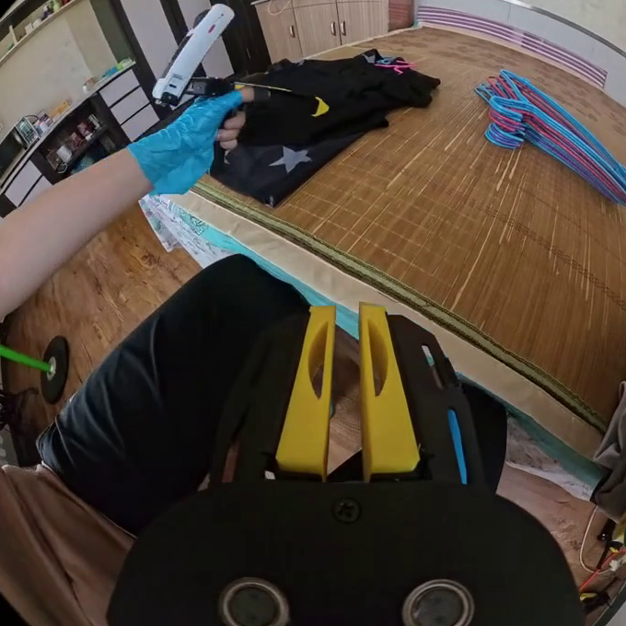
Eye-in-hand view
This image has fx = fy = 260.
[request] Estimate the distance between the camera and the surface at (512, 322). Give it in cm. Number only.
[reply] 21.6
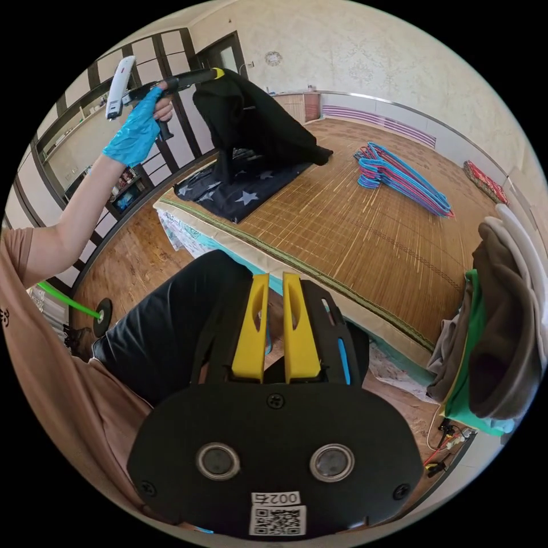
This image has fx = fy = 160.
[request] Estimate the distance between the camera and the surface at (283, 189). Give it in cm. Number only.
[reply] 44.0
